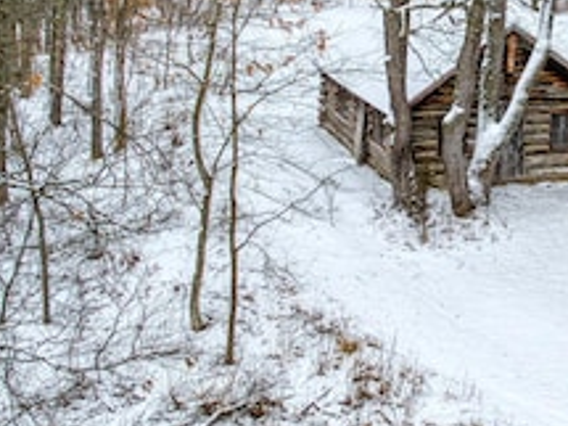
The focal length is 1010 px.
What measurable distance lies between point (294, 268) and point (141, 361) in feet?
9.80

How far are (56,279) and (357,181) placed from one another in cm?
582

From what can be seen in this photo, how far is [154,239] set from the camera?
17516 millimetres

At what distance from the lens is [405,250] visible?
17.1 metres

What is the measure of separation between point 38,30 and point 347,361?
39.8 ft

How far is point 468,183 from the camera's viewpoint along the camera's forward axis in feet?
60.6

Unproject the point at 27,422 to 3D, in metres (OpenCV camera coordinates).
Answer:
(-2.93, 2.43, 13.24)

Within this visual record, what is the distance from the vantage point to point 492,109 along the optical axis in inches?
727

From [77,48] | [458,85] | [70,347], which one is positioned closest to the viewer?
[70,347]

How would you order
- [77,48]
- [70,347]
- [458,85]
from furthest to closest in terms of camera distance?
[77,48], [458,85], [70,347]

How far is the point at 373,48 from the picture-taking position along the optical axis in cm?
2260

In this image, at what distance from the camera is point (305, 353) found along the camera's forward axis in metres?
14.0

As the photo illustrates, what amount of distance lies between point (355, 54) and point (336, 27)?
3.57m

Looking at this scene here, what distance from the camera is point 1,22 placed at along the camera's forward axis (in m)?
15.0

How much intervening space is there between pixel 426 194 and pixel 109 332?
21.7 feet

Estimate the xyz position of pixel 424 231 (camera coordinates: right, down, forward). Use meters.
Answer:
(2.42, 0.33, 17.54)

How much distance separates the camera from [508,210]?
60.7 ft

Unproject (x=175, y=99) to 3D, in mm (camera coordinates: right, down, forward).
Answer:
(-2370, -2600, 23712)

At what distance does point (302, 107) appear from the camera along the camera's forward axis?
2512 centimetres

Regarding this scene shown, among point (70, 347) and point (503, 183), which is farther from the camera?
point (503, 183)

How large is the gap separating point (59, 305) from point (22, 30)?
22.1 ft

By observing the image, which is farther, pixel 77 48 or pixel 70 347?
pixel 77 48

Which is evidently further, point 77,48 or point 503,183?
point 77,48
